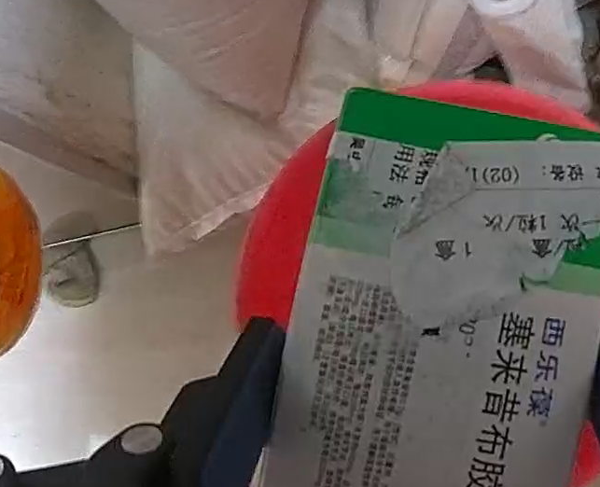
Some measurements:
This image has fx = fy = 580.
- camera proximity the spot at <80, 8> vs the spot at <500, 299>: spot at <500, 299>
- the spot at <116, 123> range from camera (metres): 0.401
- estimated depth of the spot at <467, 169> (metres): 0.103
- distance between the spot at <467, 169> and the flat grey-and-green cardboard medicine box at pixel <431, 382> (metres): 0.040
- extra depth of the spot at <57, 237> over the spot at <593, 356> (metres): 0.548
